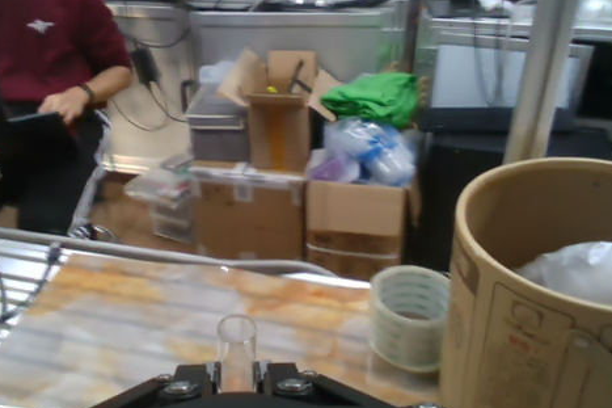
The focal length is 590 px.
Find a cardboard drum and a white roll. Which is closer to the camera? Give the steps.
Cardboard drum: pixel (553, 356), depth ≈ 40.8 cm
White roll: pixel (410, 289), depth ≈ 66.2 cm
Compare the depths: 40.8 < 66.2
Closer to the camera: cardboard drum
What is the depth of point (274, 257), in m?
2.04
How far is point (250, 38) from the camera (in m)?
2.04
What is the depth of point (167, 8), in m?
2.07
